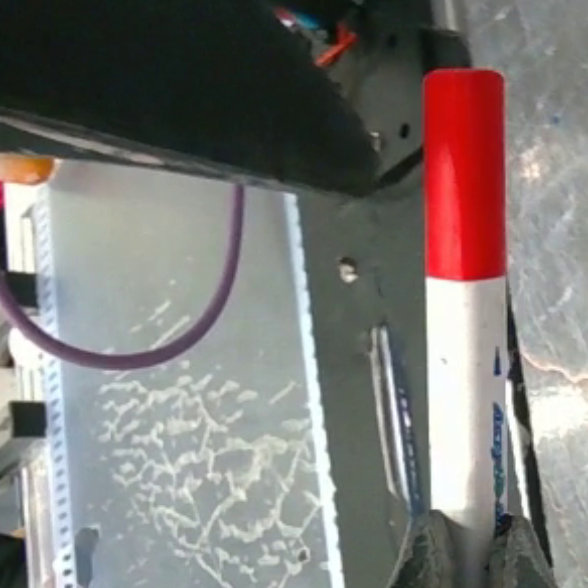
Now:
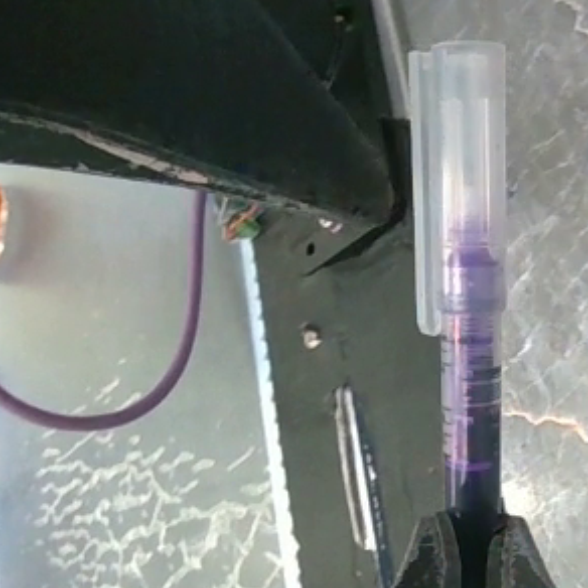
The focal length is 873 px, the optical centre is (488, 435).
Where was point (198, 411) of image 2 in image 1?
[242, 340]
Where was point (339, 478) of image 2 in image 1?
[374, 422]
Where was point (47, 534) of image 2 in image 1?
[109, 451]
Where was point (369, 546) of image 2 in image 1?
[402, 496]
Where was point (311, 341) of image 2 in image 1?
[347, 275]
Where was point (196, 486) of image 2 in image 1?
[241, 416]
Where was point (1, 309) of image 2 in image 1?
[63, 219]
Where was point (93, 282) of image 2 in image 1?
[145, 198]
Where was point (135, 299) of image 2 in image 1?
[184, 217]
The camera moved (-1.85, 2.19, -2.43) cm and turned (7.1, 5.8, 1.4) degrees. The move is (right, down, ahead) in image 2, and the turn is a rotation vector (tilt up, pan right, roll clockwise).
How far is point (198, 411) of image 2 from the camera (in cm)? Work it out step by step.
Match in image 1: (242, 340)
Lens distortion: small
With the camera's turn undone = (242, 340) rotated by (-7.1, -5.8, -1.4) degrees = (144, 455)
Shift in x = 144 - 198 = -54 px
Pixels from centre = 144 - 488 = -344 px
Depth = (focal length * move right - pixels from centre * move ahead) / shift = (873 * (-1.85) - (-344) * (-2.43)) / (-54) = (-1615.05 - 835.92) / (-54) = -2450.97 / (-54) = 45.4 cm
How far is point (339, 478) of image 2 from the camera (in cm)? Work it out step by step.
Match in image 1: (374, 422)
Lens distortion: small
With the camera's turn undone = (374, 422) rotated by (-7.1, -5.8, -1.4) degrees = (283, 535)
Shift in y = 535 - 478 = 57 px
Pixels from centre = 535 - 435 = 100 px
Depth = (focal length * move down - pixels from centre * move ahead) / shift = (873 * 2.19 - 100 * (-2.43)) / 57 = (1911.87 - (-243)) / 57 = 2154.87 / 57 = 37.8 cm
